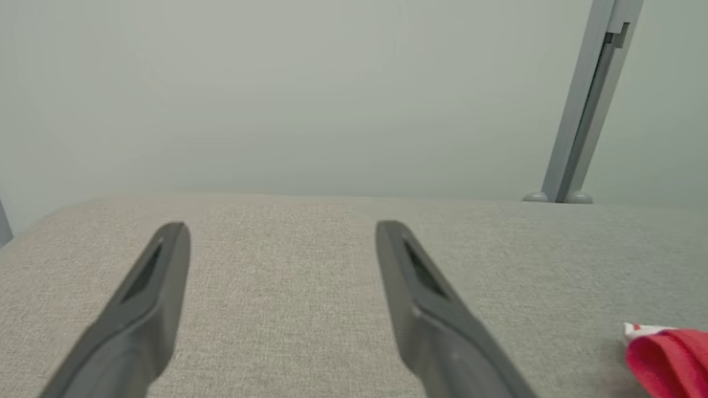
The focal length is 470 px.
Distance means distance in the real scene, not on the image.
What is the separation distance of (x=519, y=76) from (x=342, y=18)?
10.84 inches

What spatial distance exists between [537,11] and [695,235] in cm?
38.1

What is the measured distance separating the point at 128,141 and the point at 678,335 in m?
0.754

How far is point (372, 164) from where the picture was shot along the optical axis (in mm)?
781

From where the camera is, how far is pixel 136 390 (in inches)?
2.67

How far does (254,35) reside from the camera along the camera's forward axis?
0.681 meters

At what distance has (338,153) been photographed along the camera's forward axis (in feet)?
2.529

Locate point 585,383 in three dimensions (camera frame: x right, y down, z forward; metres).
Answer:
(0.131, 0.105, 0.278)

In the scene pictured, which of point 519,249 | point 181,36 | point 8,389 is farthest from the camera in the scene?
point 181,36

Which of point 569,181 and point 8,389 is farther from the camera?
point 569,181

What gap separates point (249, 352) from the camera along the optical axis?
11.00 inches

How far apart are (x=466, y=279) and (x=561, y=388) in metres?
0.103

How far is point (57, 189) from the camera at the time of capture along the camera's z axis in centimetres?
78.8

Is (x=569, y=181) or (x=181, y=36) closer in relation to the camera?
(x=181, y=36)

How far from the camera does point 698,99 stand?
75.1 cm

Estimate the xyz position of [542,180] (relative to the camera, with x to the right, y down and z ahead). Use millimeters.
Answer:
(308, -30, 806)

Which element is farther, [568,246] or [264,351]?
[568,246]

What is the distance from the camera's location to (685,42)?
712mm

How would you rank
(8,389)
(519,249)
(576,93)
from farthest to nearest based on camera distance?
(576,93) → (519,249) → (8,389)

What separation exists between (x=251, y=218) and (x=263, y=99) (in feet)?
1.129

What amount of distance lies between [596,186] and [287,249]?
632 millimetres

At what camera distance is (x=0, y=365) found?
26.1 centimetres

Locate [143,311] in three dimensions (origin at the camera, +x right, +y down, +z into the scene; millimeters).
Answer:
(-34, 18, 72)
